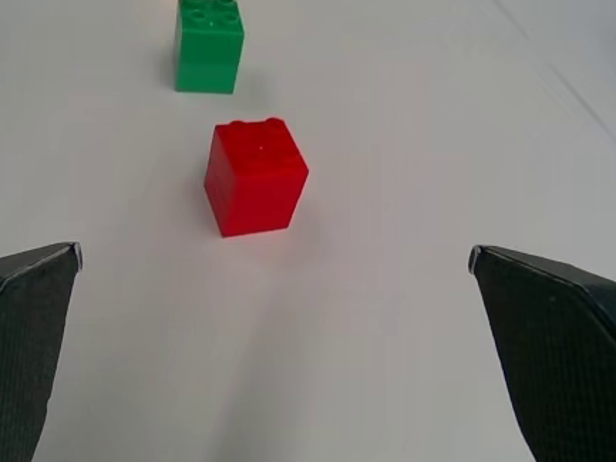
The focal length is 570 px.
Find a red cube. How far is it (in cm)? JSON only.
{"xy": [255, 171], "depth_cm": 21.5}
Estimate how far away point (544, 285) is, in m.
0.079
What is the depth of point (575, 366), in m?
0.071
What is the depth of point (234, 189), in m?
0.218
